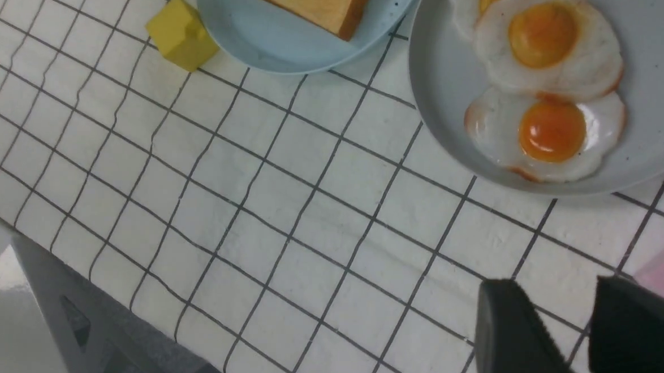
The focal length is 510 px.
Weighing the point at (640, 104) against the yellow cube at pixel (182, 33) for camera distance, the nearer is the point at (640, 104).
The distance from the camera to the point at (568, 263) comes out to 292 millimeters.
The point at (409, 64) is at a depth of 329 millimeters.
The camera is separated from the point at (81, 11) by 472 millimeters.
